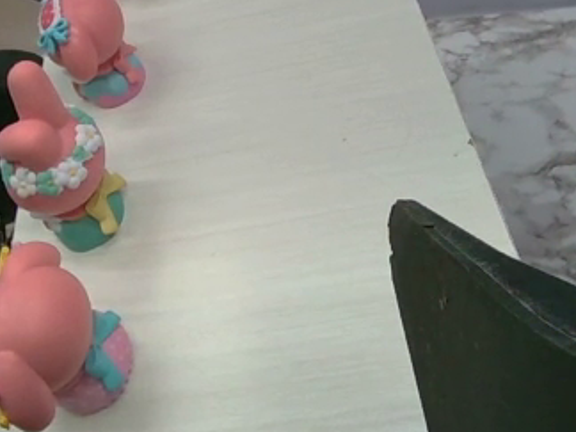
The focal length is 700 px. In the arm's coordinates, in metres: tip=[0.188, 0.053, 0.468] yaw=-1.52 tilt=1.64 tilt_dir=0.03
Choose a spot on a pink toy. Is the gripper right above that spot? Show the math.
Pink toy: pixel (54, 351)
Where the gripper would land: (275, 418)
Offset right in the image ≈ -0.060 m
Offset up in the image ≈ 0.009 m
Image right, in the arm's axes = (cos(yaw), sin(yaw)) = (cos(-1.52), sin(-1.52)) = (0.051, -0.999)
Image up, in the arm's axes = (-sin(yaw), cos(yaw)) = (0.999, 0.051)
Move = offset right × image right + offset up × image up = -0.060 × (0.051, -0.999) + 0.009 × (0.999, 0.051) = (0.006, 0.060) m
Target = tip + move = (0.188, 0.053) + (0.006, 0.060) = (0.194, 0.113) m
Distance to move = √(0.006² + 0.060²) = 0.060 m
Lined up (within 0.02 m)? 0.060 ≥ 0.02, so no
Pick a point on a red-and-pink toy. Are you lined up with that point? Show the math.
Red-and-pink toy: pixel (80, 18)
Where the gripper would land: (275, 418)
Offset right in the image ≈ -0.068 m
Offset up in the image ≈ 0.164 m
Image right, in the arm's axes = (cos(yaw), sin(yaw)) = (cos(-1.52), sin(-1.52)) = (0.051, -0.999)
Image up, in the arm's axes = (-sin(yaw), cos(yaw)) = (0.999, 0.051)
Move = offset right × image right + offset up × image up = -0.068 × (0.051, -0.999) + 0.164 × (0.999, 0.051) = (0.160, 0.076) m
Target = tip + move = (0.188, 0.053) + (0.160, 0.076) = (0.348, 0.129) m
Distance to move = √(0.160² + 0.076²) = 0.177 m
Lined up (within 0.02 m)? 0.177 ≥ 0.02, so no
